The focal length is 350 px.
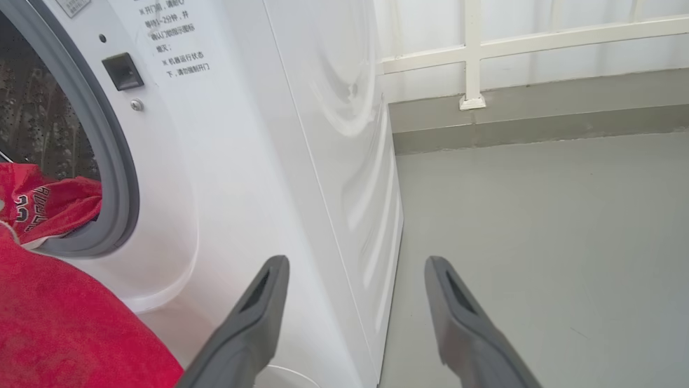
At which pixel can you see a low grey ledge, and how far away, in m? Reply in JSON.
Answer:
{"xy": [599, 109], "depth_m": 0.840}

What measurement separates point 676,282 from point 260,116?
2.131 ft

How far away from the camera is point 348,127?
372 millimetres

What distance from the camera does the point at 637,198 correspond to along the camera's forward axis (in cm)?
66.0

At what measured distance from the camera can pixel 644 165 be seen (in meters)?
0.733

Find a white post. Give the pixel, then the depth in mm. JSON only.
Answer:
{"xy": [472, 41], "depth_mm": 892}

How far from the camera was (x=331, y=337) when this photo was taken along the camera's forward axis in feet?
1.074

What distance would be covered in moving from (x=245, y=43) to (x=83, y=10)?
111 millimetres

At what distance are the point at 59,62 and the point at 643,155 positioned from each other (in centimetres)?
101.7

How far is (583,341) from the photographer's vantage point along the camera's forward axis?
461 millimetres

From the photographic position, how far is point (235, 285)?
12.21 inches

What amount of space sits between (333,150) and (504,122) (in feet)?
2.385

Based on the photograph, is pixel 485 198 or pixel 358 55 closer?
pixel 358 55

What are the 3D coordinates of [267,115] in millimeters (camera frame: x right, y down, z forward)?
(-48, -48, 215)

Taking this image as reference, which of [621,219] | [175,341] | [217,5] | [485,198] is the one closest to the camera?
[217,5]

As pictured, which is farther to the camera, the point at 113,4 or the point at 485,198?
the point at 485,198

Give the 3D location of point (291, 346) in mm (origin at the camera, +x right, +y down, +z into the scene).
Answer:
(-57, 161, 354)

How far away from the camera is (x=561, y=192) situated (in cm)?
72.6

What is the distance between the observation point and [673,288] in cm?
49.1
